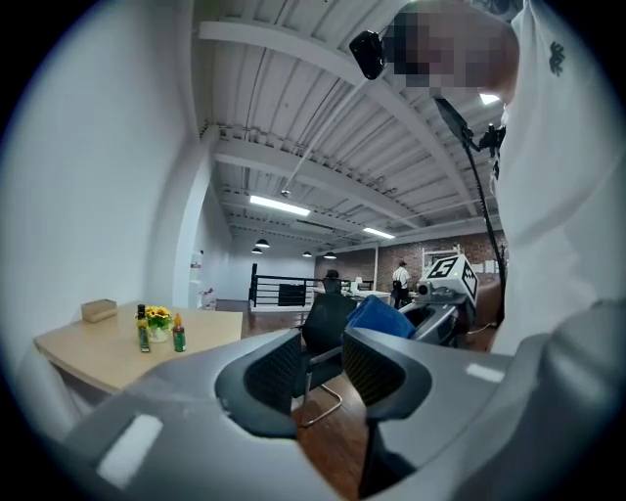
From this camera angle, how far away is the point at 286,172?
2060 millimetres

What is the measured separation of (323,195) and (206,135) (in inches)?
99.38

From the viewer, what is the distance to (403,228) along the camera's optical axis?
412.4cm

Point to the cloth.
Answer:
[382,318]

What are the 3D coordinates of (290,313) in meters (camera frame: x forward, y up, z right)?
(3.700, -1.616, -0.656)

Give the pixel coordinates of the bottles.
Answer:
(143,329)

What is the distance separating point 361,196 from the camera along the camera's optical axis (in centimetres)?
259.8

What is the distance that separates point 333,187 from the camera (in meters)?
2.36

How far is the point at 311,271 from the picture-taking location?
5.53 meters

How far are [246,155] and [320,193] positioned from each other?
5.945 ft

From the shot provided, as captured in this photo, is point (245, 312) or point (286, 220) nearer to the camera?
point (245, 312)

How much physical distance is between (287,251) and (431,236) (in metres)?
4.69

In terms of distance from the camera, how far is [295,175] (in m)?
2.14

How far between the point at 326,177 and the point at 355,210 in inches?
73.19

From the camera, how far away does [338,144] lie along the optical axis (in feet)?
6.04

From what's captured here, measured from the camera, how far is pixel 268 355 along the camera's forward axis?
68 millimetres

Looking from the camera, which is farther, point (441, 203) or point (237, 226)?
point (237, 226)

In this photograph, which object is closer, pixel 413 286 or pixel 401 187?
pixel 401 187

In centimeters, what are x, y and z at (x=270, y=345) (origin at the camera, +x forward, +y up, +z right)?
(7.6, -5.5, -2.6)
